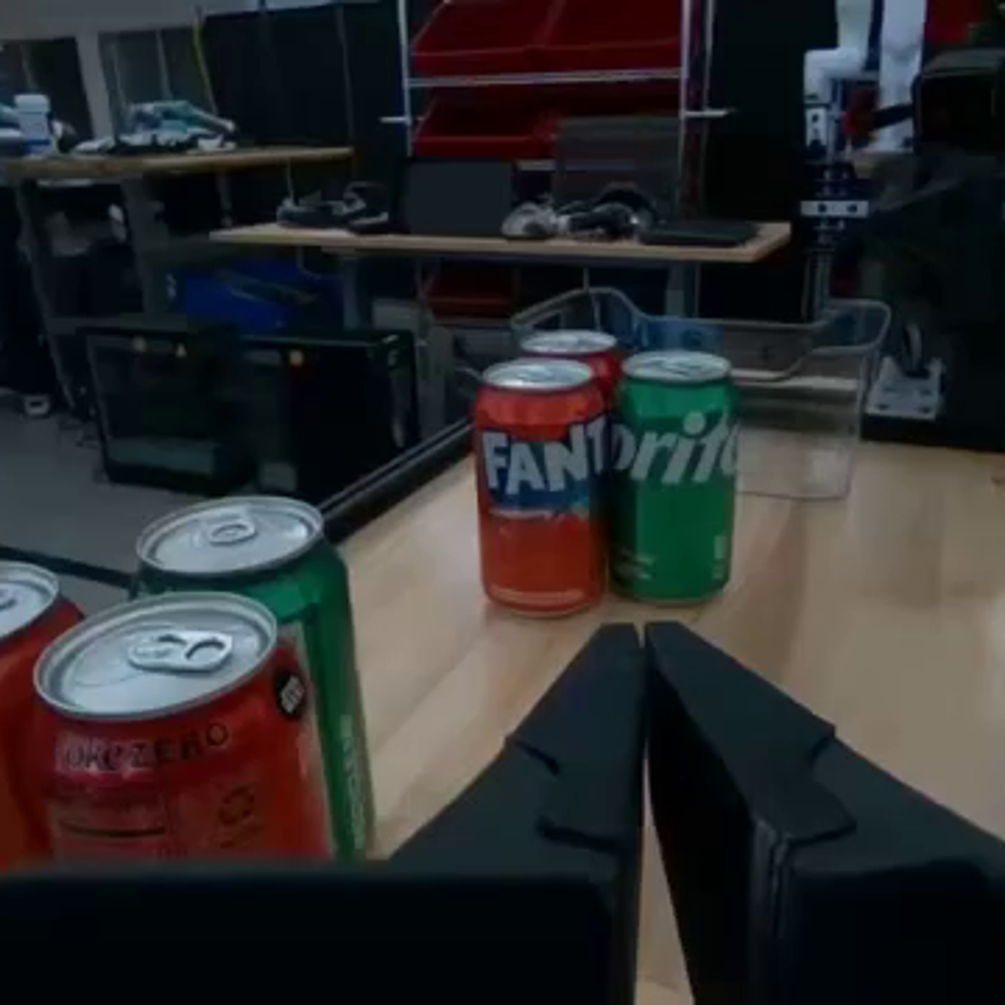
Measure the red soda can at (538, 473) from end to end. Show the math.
Real size ≈ 12.5 cm
Edge pixels: (538, 361), (538, 615)
Size in pixels = 615 - 361 = 254 px
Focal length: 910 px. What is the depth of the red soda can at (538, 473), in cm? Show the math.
Distance from the camera = focal length · real size / size in pixels = 910 · 12.5 / 254 = 44.8 cm
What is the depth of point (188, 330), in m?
2.86
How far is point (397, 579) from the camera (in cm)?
51.3
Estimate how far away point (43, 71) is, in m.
4.28
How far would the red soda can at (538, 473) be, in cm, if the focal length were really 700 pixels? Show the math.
Distance from the camera = focal length · real size / size in pixels = 700 · 12.5 / 254 = 34.4 cm
